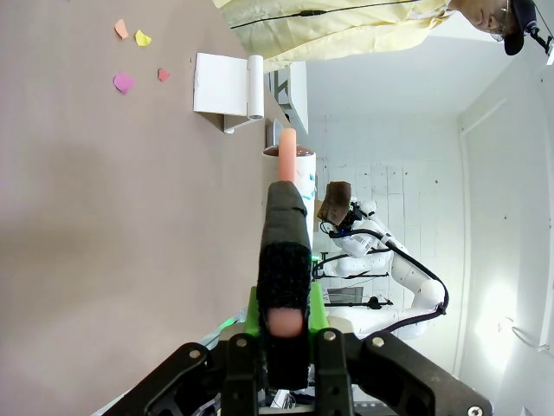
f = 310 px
Estimate the camera's range to the spot at pixel (119, 339). 0.28 m
Estimate the camera's range to the spot at pixel (410, 54). 2.66 m
Going by depth from the camera, is the spot at pixel (500, 66) the nearer one relative to the spot at pixel (96, 264)? no
Of the two, the spot at pixel (517, 396) and the spot at pixel (104, 353), which is closest to the camera? the spot at pixel (104, 353)
camera to the spot at pixel (457, 71) distance pls 2.76 m
